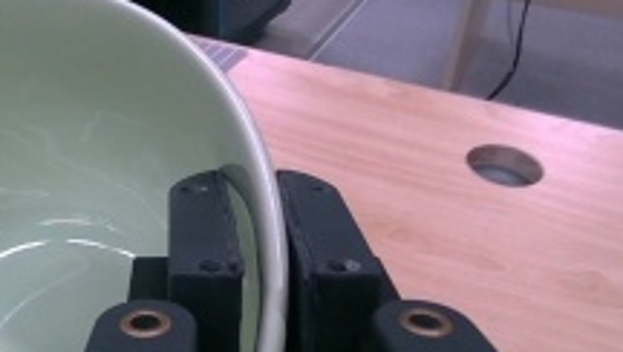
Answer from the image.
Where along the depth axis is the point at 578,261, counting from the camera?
38.9 cm or so.
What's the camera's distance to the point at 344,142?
Approximately 46.9 cm.
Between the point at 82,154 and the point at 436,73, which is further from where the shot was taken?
The point at 436,73 is more distant.
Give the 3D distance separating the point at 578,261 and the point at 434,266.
It's about 8.3 cm.
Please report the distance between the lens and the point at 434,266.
I'd estimate 37.3 cm.
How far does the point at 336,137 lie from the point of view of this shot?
The point at 336,137 sits about 47.3 cm away.
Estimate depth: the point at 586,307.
It's about 36.1 cm away.
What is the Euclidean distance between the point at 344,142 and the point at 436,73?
The distance is about 158.4 cm.
